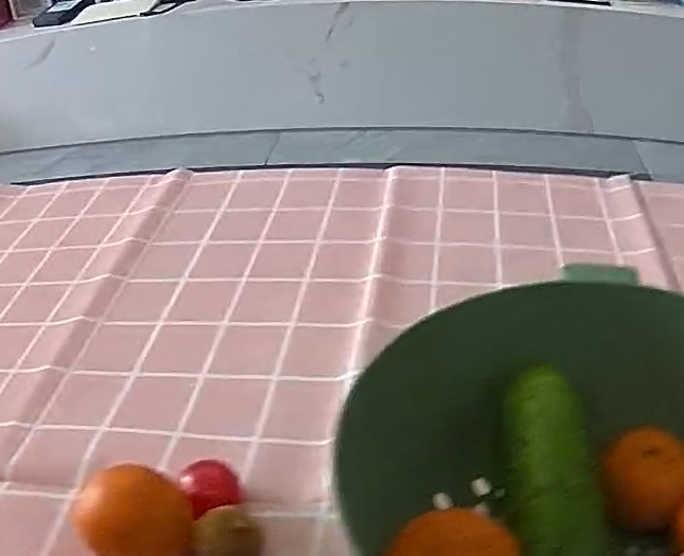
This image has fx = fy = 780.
range the cucumber near (550, 515) to the spot at pixel (199, 344): 23cm
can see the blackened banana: 0
camera-to-spot at pixel (672, 329) distance: 30cm
the spot at pixel (442, 135) range from camera: 173cm
